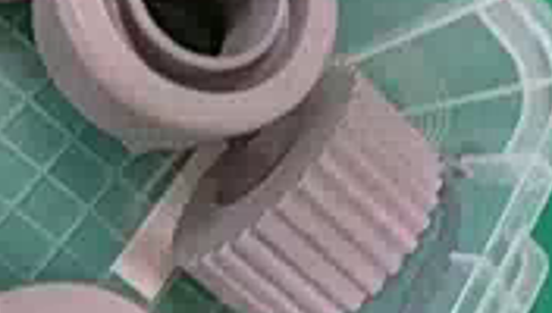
What distance separates the spot at pixel 415,251 from the camera, in centimetres?
24.7 centimeters.
Quick sanity check: the gray double-ringed cylinder @ 305,1 more than 50 centimeters out from the camera?
No.
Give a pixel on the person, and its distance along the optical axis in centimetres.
Can't see any person.
Would the ribbed gray cylinder @ 334,208 be more than 40 centimeters from the camera in this shot?
No.
